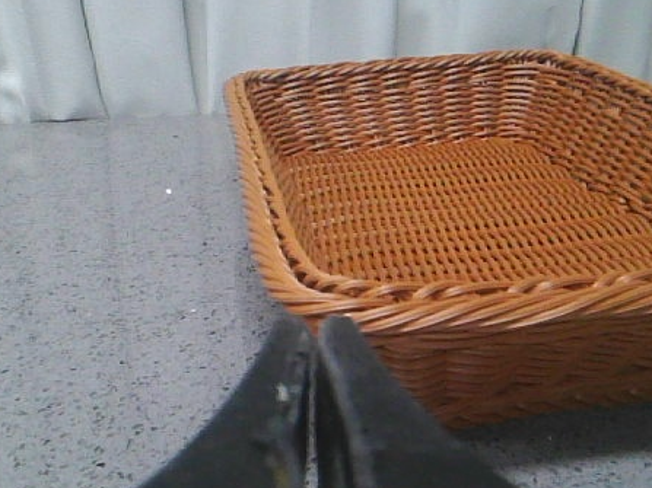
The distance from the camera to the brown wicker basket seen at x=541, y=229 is 368 millimetres.
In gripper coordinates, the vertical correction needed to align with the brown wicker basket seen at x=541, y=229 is 71 millimetres down.
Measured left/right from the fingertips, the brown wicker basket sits 123 millimetres right.
